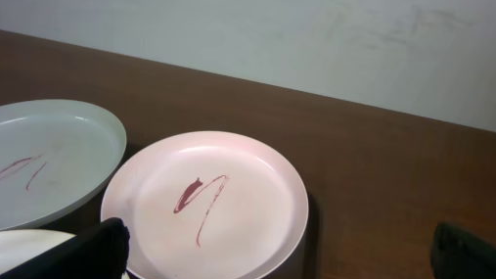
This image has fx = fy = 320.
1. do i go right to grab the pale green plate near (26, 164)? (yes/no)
no
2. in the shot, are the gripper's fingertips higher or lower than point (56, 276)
higher
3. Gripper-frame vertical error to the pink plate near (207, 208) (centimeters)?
down: 13.7 cm
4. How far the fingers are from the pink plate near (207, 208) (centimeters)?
around 23.2 cm
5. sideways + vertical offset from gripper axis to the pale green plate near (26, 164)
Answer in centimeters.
left: 26.1 cm, down: 10.7 cm
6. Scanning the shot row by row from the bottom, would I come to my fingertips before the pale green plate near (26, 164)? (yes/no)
yes
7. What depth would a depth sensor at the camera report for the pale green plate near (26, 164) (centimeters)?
around 32.4 cm
